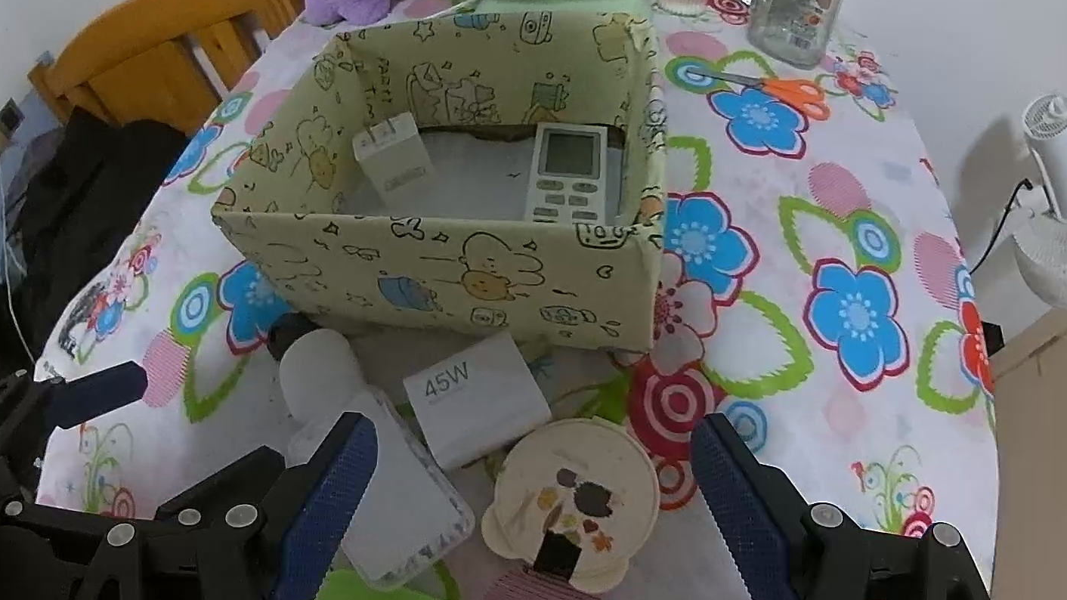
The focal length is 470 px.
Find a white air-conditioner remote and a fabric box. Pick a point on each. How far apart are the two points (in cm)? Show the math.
White air-conditioner remote: pixel (567, 186), depth ≈ 24.9 cm
Fabric box: pixel (579, 285), depth ≈ 16.6 cm
Gap across the image ≈ 5.6 cm
Depth gap = 24.9 − 16.6 = 8.3 cm
Distance = √(gap across the image² + depth gap²) = √(5.6² + 8.3²) = 10.0 cm
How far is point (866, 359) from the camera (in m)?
0.213
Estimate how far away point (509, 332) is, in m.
0.219
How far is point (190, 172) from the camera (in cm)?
34.4
